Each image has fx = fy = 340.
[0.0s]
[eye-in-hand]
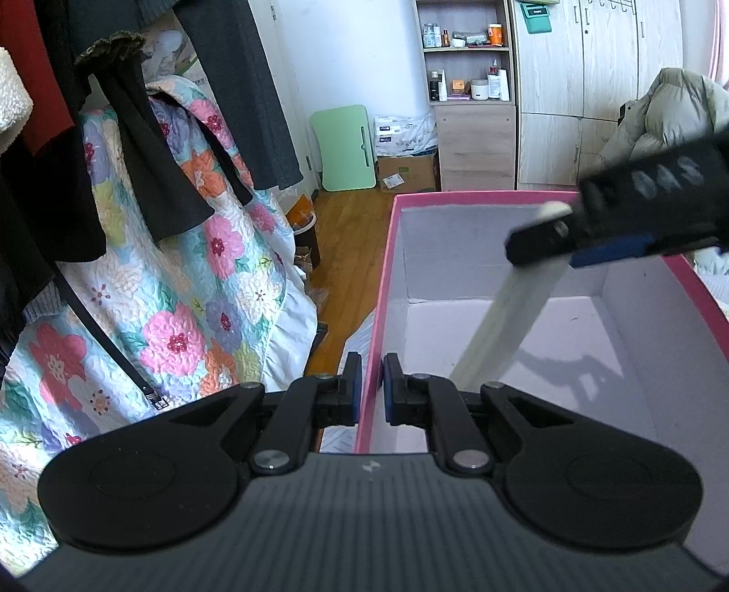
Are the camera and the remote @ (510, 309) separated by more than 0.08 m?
Yes

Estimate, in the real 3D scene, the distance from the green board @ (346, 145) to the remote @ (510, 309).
Roughly 2.26 m

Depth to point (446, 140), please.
Roughly 1.77 m

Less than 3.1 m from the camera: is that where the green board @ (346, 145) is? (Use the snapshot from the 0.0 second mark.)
Yes

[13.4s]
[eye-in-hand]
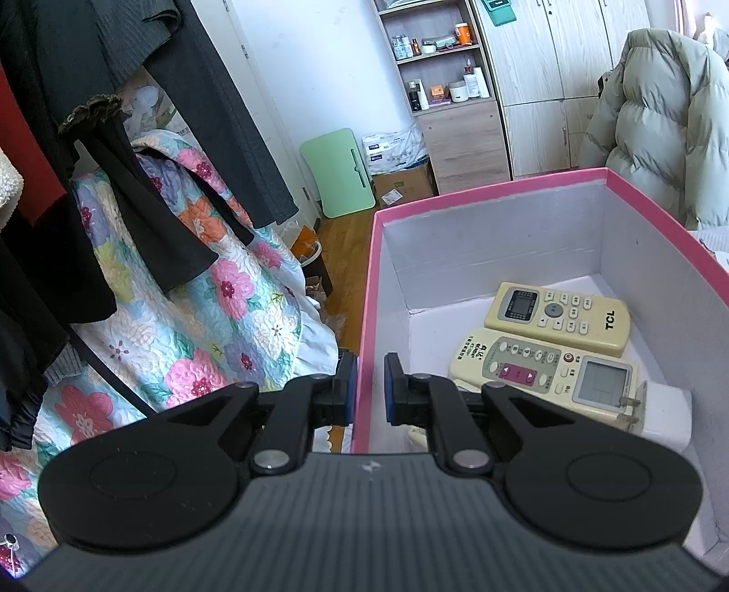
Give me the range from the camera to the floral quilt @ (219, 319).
Roughly 0.82 m

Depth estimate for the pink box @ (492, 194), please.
Roughly 0.25 m

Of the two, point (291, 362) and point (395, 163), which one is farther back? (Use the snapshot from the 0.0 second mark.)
Point (395, 163)

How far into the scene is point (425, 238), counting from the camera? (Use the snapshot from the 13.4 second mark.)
Roughly 0.27 m

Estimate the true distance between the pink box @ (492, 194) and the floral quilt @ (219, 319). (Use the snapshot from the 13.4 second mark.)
Roughly 0.77 m

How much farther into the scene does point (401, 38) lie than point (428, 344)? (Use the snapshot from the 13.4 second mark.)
Roughly 1.24 m

